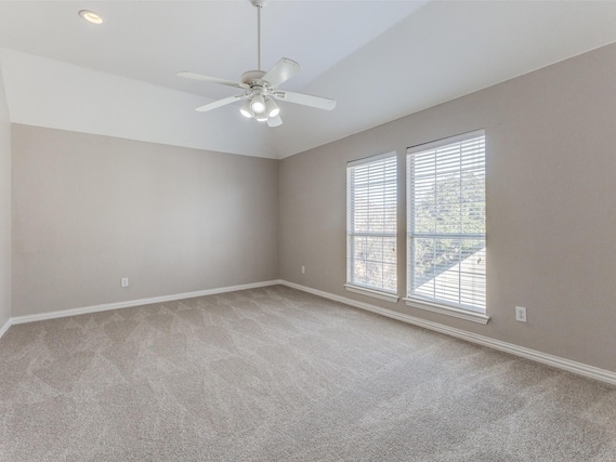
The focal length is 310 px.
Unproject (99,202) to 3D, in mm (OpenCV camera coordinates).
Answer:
(-2953, -398, 4457)

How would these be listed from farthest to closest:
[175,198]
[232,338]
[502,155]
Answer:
1. [175,198]
2. [232,338]
3. [502,155]

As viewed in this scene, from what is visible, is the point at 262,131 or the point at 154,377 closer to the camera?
the point at 154,377

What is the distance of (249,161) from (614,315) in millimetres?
5297

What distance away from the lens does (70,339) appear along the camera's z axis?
3377mm

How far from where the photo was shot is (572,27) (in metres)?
2.22

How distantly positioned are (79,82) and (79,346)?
3.07 metres

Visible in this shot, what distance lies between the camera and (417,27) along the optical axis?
269 cm

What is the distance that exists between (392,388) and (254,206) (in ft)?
14.2

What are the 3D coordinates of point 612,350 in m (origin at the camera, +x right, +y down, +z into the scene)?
(2.28, 0.89, 2.22)

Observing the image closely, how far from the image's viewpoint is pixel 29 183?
4.03m

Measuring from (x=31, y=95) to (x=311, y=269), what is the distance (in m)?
4.38

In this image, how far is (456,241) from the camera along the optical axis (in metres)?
3.22

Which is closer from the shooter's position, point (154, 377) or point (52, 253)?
point (154, 377)

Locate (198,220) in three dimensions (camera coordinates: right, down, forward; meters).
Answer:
(-1.85, -0.18, 5.29)

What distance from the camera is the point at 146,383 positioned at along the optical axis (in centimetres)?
241

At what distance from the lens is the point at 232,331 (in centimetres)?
355

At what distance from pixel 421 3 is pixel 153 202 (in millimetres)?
4337

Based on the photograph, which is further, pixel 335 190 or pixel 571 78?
pixel 335 190

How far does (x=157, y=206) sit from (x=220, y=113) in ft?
5.81

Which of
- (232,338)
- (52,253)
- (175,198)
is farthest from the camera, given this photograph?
(175,198)

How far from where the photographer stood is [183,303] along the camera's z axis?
15.7 feet

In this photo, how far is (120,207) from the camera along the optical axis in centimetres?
461
